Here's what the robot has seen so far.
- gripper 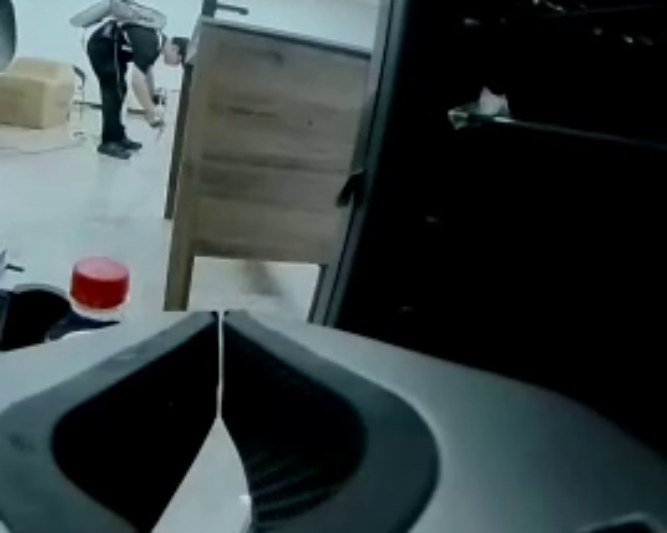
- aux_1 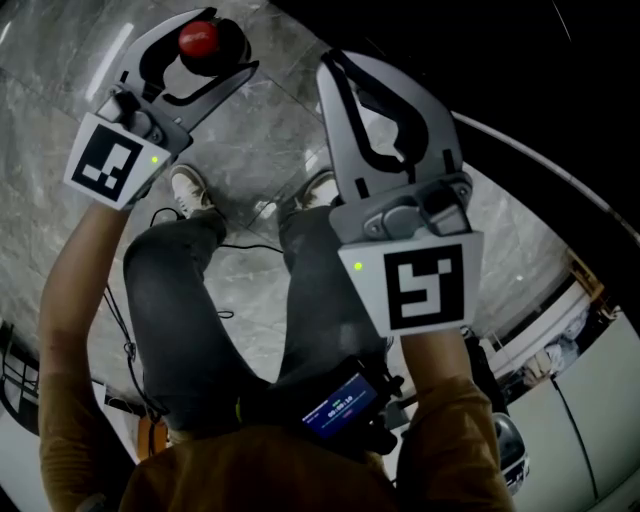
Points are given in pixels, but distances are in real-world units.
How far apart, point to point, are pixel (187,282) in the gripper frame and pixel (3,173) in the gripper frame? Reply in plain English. Looks like 158.9 cm.
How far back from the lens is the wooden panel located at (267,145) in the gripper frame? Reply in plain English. Close to 86.1 cm.
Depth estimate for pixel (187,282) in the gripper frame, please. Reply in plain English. Maybe 96.9 cm.
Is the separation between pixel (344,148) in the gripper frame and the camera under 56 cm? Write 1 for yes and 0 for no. 0
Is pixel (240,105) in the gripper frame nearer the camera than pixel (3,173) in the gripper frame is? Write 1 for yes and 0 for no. 1
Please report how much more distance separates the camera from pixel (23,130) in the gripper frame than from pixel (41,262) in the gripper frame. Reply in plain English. Around 147.1 cm, I think.
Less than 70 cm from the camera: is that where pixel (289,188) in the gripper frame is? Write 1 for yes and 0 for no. 0
